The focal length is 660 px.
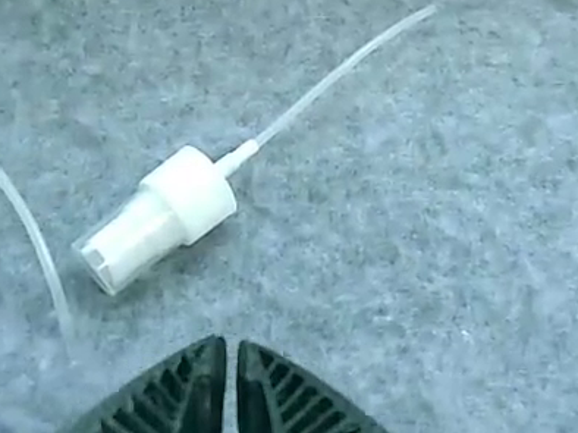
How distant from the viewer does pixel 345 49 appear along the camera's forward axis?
226 mm

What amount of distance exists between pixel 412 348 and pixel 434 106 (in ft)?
0.272

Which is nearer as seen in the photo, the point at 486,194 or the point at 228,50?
the point at 486,194

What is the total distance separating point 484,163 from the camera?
0.668 ft

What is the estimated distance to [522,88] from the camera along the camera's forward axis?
0.220 meters

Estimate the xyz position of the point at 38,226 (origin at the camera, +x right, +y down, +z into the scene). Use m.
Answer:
(-0.070, 0.003, 0.185)

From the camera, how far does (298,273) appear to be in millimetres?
182

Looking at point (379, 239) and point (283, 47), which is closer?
point (379, 239)

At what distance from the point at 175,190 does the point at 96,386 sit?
54mm

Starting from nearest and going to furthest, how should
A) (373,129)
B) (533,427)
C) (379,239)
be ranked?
(533,427)
(379,239)
(373,129)

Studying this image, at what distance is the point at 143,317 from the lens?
17.3 cm

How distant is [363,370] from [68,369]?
0.075 meters

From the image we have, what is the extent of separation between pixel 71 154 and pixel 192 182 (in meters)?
0.046

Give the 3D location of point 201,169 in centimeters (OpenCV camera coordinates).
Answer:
(-2.4, -1.3, 17.8)

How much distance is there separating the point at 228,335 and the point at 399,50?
116 mm

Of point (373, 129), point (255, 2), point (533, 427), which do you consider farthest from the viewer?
point (255, 2)

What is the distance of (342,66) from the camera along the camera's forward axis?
22.1 centimetres

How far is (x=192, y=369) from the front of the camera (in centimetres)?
11.9

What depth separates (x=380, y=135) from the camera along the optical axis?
207 mm

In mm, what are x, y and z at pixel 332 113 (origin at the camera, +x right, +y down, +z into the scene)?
(14, -33, 211)

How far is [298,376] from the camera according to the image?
0.115m

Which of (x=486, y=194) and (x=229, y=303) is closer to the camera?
(x=229, y=303)

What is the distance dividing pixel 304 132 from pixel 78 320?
8.7 cm
